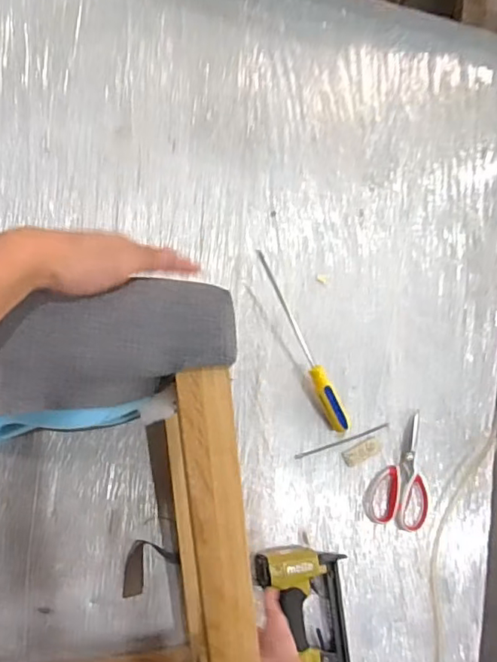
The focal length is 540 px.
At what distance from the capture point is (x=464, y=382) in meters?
0.980

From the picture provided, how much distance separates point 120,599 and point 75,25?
35.57 inches

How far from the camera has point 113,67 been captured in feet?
2.996

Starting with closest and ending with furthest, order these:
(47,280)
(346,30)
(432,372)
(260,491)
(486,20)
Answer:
1. (47,280)
2. (260,491)
3. (432,372)
4. (346,30)
5. (486,20)

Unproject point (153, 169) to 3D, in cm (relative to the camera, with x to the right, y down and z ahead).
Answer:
(-16.1, -25.2, 89.3)

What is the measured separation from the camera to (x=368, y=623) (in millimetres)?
831

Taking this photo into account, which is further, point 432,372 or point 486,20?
point 486,20

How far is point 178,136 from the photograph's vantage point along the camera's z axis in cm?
92.3

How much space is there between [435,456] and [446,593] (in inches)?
8.66

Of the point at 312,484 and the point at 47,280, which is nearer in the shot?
the point at 47,280

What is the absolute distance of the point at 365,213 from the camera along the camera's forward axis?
0.997m

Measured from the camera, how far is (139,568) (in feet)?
2.418

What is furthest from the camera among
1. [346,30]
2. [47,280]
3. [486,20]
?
[486,20]

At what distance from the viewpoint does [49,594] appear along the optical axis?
0.690m

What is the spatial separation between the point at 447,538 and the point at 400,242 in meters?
0.504

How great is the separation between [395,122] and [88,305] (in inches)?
32.73

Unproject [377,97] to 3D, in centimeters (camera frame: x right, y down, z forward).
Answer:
(21.7, -40.4, 106.6)

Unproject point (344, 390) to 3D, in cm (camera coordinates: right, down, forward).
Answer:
(15.1, 10.5, 91.1)

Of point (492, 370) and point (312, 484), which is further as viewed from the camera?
point (492, 370)

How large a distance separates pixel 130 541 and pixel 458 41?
1.078 meters

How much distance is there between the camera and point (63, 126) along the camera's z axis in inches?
33.87

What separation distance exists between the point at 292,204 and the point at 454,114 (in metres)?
0.376

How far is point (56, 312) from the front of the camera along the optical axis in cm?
40.2
